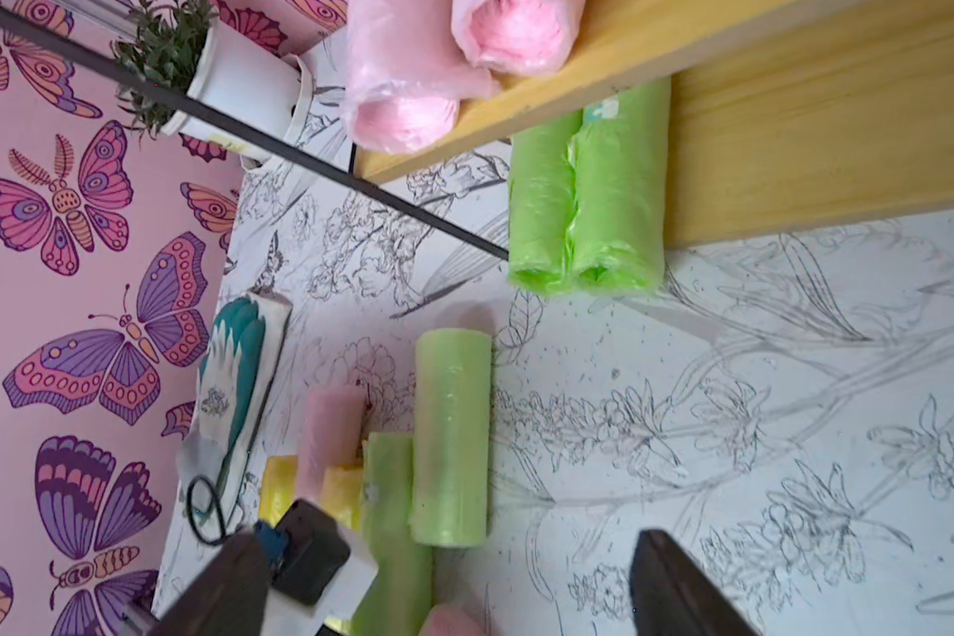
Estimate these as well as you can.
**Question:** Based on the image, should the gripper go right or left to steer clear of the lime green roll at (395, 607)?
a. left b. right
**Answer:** b

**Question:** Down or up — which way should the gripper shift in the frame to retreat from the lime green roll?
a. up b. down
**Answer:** a

